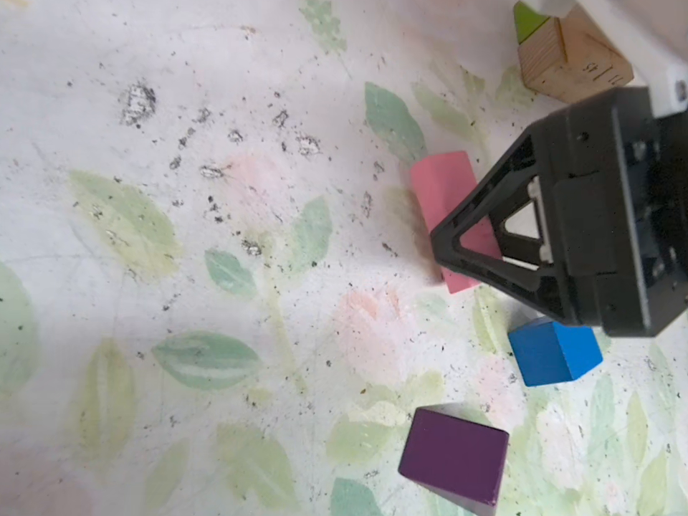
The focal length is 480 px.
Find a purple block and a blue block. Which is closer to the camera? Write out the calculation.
Purple block: at (451, 459), depth ≈ 20.5 cm
Blue block: at (552, 352), depth ≈ 24.2 cm
Compare the depths: 20.5 < 24.2
Closer: purple block
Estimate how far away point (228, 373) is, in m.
0.179
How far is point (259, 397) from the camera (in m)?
0.183
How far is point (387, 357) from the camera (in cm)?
21.8
